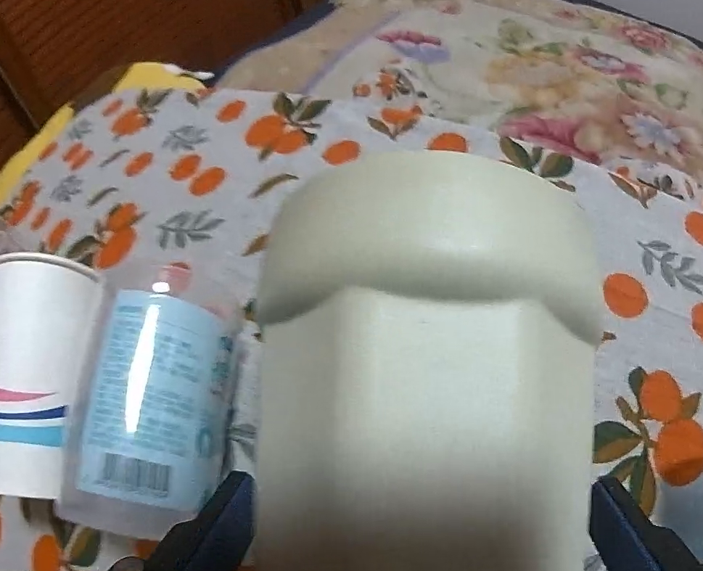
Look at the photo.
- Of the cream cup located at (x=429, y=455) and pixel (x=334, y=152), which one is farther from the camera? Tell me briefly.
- Pixel (x=334, y=152) is the farther one.
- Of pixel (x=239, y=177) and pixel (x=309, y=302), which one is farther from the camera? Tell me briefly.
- Pixel (x=239, y=177) is the farther one.
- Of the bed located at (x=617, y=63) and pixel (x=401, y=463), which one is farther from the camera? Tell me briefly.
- The bed located at (x=617, y=63) is the farther one.
